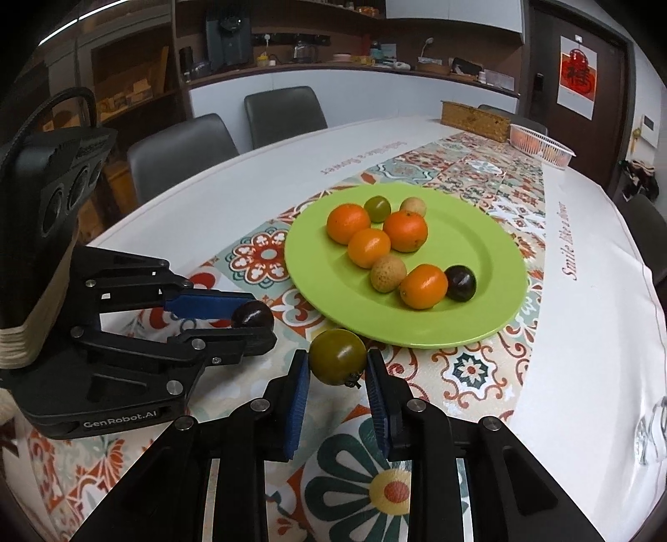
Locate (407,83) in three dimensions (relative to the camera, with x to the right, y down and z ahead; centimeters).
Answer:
(52.0, -152.5, 142.3)

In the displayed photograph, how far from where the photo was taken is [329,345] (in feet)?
0.360

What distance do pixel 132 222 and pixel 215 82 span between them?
0.763 m

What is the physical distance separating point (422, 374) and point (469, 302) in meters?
0.069

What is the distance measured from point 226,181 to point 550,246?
1.658 feet

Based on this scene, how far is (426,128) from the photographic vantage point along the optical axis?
672 mm

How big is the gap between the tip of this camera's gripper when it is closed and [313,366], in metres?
0.020

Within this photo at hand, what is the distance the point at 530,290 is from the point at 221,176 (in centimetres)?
50.2

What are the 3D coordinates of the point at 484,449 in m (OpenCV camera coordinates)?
(0.042, 0.047, 0.054)

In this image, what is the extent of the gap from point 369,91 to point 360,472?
1784mm

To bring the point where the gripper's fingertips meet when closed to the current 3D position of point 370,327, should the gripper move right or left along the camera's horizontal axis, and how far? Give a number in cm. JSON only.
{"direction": "right", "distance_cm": 1.9}

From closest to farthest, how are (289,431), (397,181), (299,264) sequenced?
(289,431) < (299,264) < (397,181)

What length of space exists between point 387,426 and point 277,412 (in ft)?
0.117

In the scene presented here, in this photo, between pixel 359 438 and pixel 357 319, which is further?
pixel 357 319

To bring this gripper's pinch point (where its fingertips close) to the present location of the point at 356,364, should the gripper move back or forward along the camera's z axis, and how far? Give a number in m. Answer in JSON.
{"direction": "back", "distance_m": 0.021}

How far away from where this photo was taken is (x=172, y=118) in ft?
2.622

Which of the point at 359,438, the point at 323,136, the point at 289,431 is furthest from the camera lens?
the point at 323,136

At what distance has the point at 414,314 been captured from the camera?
16.7 cm

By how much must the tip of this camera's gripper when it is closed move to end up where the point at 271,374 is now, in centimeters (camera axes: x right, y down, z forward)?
(-4.3, 1.9, 2.5)

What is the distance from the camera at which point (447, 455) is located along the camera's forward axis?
5.2cm

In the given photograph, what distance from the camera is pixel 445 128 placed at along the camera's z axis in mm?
699

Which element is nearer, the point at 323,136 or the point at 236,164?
the point at 236,164

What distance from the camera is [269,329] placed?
5.41 inches

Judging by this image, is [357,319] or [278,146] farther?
[278,146]

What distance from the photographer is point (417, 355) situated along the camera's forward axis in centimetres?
16.0

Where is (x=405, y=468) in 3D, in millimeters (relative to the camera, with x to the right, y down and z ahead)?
(37, 98, 111)

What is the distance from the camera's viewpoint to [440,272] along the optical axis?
16.7 cm
